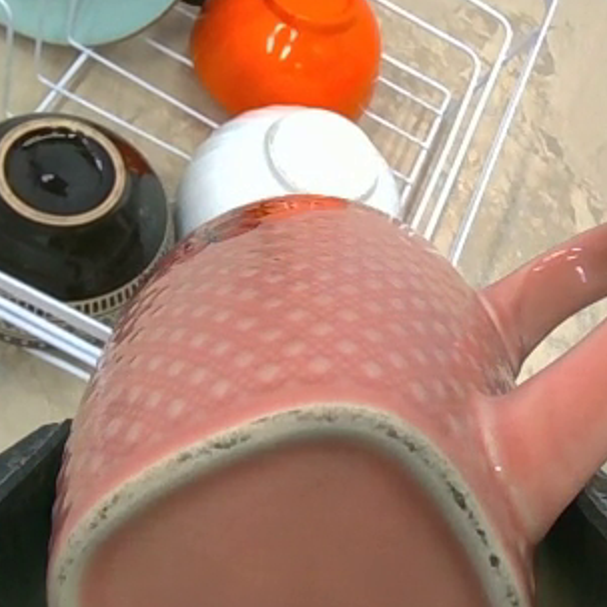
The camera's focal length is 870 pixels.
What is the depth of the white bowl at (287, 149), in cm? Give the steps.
Actual span ~ 9.5 cm
Edges: (185, 175), (384, 156)
Span in the image = sqrt((384 - 185)**2 + (175 - 156)**2) = 200 px
Depth = focal length * actual span / span in the image = 870 * 9.5 / 200 = 41.3 cm
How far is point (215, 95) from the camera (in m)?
0.478
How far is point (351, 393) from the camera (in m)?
0.092
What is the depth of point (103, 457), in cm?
9.8
